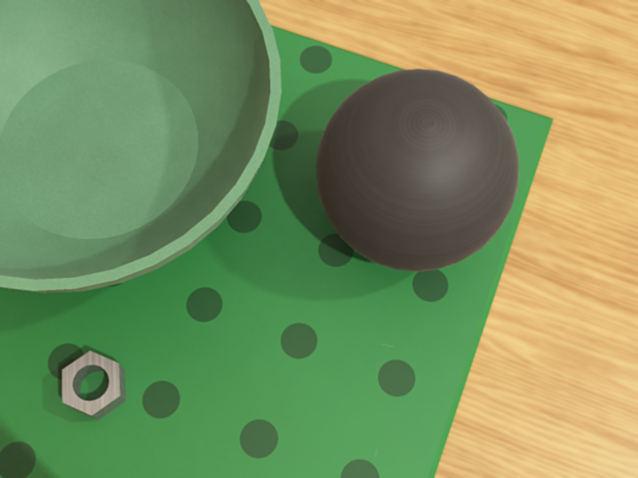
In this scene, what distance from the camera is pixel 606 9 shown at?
111.3cm

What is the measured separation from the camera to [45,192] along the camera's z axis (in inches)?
10.54

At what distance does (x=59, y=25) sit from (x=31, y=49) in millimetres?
12

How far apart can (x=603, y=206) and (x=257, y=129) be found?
2.772 feet

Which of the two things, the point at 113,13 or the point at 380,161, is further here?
the point at 113,13

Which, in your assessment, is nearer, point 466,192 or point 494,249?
point 466,192

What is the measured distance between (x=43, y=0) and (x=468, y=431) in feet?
2.459

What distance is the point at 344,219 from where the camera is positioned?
0.754ft

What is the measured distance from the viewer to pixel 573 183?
1.026 m

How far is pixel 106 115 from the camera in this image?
277 millimetres

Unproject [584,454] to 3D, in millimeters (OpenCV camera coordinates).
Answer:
(282, 229, 914)

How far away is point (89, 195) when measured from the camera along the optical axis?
0.267 meters

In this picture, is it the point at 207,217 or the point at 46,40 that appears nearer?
the point at 207,217

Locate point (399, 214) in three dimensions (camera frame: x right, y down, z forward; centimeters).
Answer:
(2.1, -0.6, 21.9)

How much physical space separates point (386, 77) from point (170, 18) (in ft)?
0.273

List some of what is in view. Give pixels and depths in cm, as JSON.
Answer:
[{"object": "ball", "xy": [417, 170], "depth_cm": 21.5}]

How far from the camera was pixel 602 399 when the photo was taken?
935 mm

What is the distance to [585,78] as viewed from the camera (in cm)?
107.7
